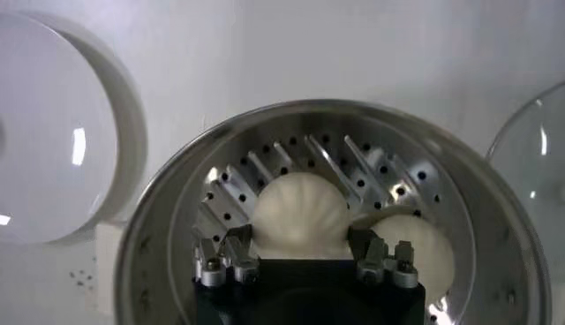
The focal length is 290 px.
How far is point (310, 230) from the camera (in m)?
0.21
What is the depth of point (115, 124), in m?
0.39
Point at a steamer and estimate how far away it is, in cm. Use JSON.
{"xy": [164, 234], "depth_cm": 25.7}
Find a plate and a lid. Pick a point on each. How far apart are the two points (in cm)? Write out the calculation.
Plate: at (44, 133), depth ≈ 41.3 cm
Lid: at (540, 168), depth ≈ 38.0 cm
Difference across the image ≈ 68.8 cm
Depth difference = 41.3 − 38.0 = 3.3 cm
Straight-line distance = √(difference across the image² + depth difference²) = √(68.8² + 3.3²) = 68.9 cm
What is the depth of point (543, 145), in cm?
37.5
